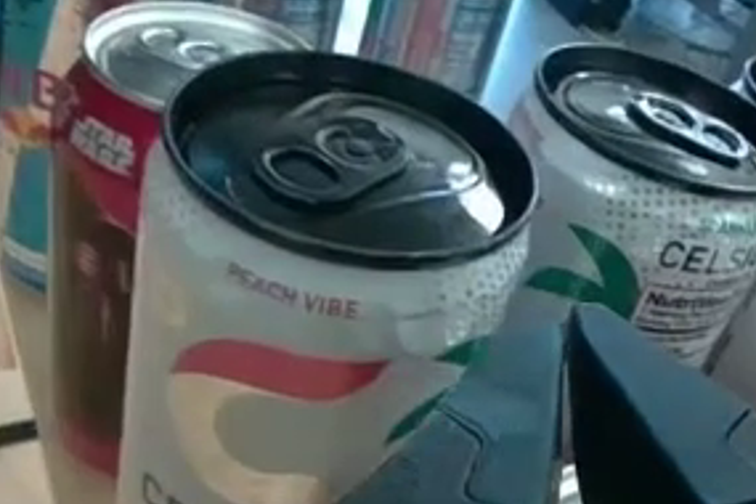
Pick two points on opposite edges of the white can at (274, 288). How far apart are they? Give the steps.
Actual size ~ 5.2 cm
Endpoints: (136, 278), (504, 307)
Apparent size = sqrt((504 - 136)**2 + (307 - 278)**2) = 369 px
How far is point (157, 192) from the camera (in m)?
0.115
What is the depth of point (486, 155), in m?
0.137
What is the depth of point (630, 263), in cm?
15.1
